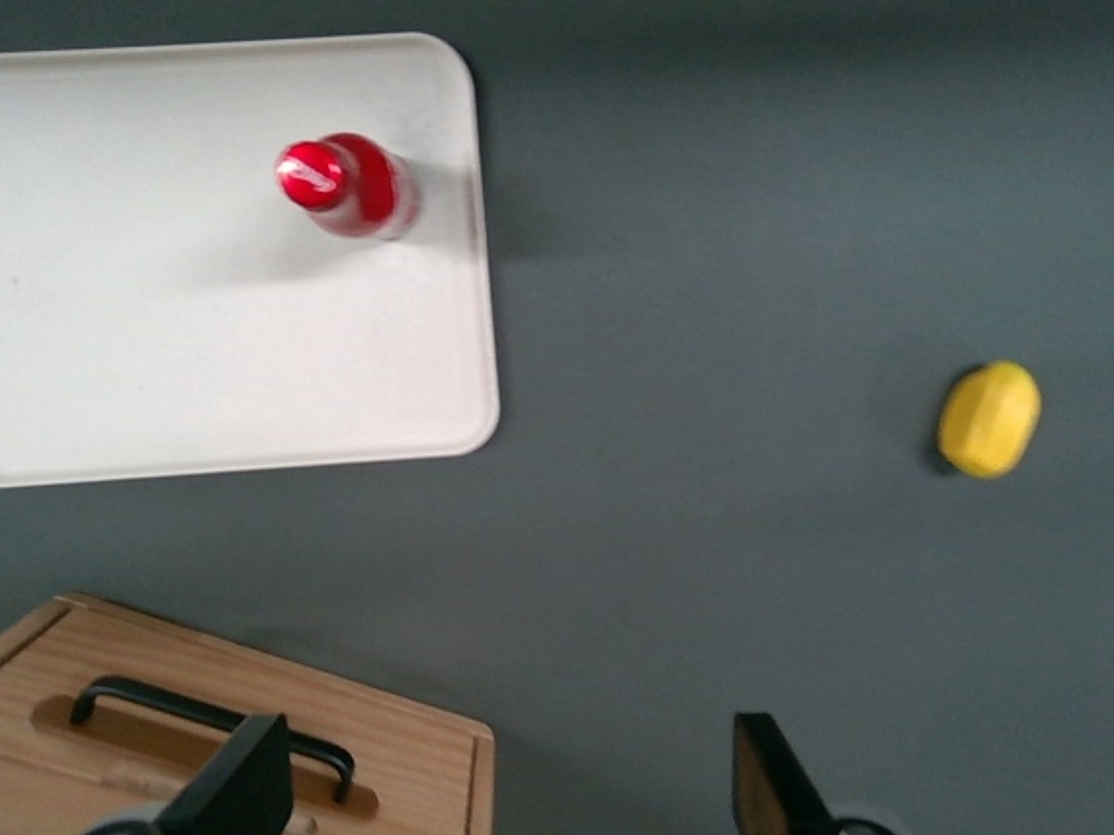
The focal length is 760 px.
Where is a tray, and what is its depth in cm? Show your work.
Location: (135, 313)
Opposite edges: (190, 48), (211, 470)
Span in the image = √((211 - 190)² + (470 - 48)²) = 423 px
Real span ≈ 27.1 cm
Distance from the camera = focal length × real span / span in the image = 760 × 27.1 / 423 = 48.7 cm
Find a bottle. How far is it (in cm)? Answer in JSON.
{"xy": [356, 190], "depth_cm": 34.0}
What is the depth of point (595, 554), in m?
0.571
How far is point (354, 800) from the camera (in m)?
0.471
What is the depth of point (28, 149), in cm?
46.8
